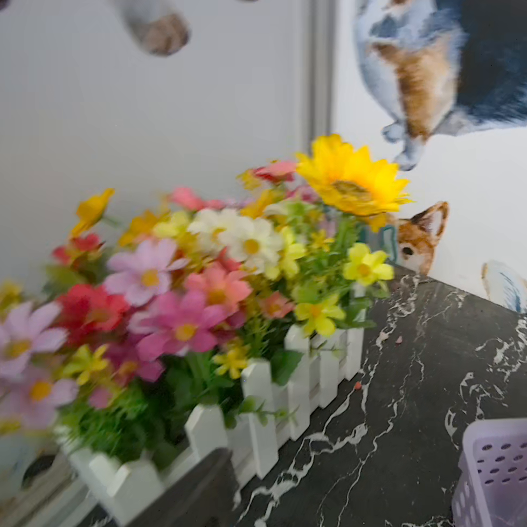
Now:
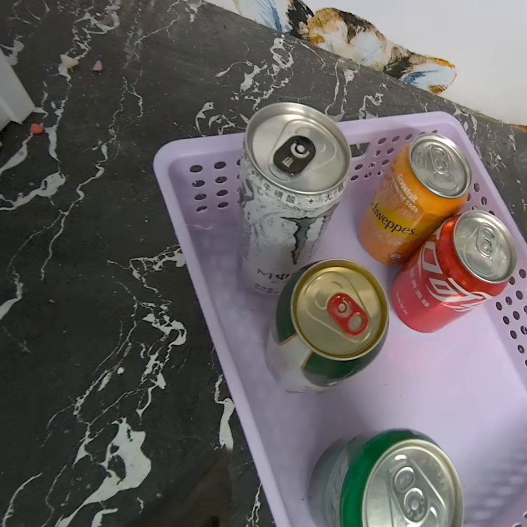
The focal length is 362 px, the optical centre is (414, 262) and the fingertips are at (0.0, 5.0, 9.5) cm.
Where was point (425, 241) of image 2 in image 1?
out of view
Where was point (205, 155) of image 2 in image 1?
[498, 437]
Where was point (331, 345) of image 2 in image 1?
out of view
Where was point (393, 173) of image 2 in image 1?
out of view
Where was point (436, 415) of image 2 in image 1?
out of view
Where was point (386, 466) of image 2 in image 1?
out of view
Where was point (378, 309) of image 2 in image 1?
out of view
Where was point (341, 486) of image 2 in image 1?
out of view
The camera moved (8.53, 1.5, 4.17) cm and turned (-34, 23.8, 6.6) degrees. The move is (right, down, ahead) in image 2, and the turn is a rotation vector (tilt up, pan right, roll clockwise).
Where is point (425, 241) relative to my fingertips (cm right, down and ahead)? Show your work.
In image 1: out of view, so can't triangulate
Depth by eye ~ 31.1 cm
Right of the camera = (x - centre x) * depth / focal length = (425 - 414) * 31.1 / 362 = 0.9 cm
Down from the camera = (y - centre y) * depth / focal length = (241 - 262) * 31.1 / 362 = -1.8 cm
From the fingertips = (right, down, depth) - fingertips = (0.9, -1.8, 31.1) - (0.0, 5.0, 9.5) = (0.9, -6.8, 21.6) cm
Between the fingers? no
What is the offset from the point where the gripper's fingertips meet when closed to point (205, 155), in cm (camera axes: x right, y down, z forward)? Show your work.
In image 1: (498, 437)
Lens distortion: small
Corrected for the turn = (498, 437) rotated by (34, -23.8, -6.6) degrees = (346, 206)
Parallax in x = 346 - 205 = 141 px
Pixels from centre = 346 - 414 = -68 px
Depth = (focal length * move right - pixels from centre * move ahead) / parallax = (362 * 8.53 - (-68) * 4.17) / 141 = (3087.86 - (-283.56)) / 141 = 3371.42 / 141 = 23.9 cm
Right of the camera ~ -13.8 cm
Down from the camera ~ -6.6 cm
From the fingertips = (right, down, depth) - fingertips = (-13.8, -6.6, 23.9) - (0.0, 5.0, 9.5) = (-13.8, -11.6, 14.4) cm
Between the fingers? no
